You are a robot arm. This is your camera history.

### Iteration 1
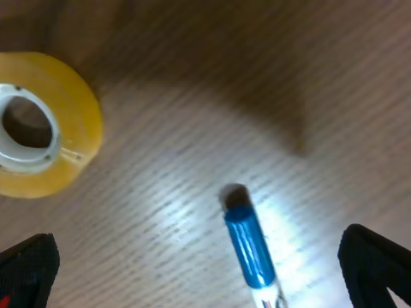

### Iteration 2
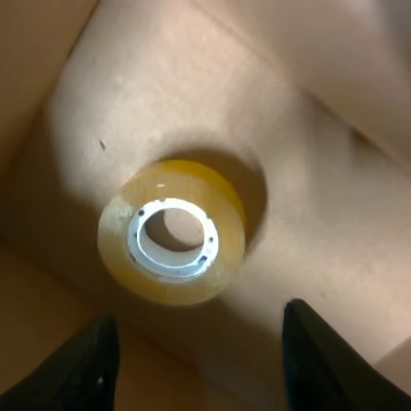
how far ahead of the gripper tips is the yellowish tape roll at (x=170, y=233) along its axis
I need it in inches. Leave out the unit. 2.6
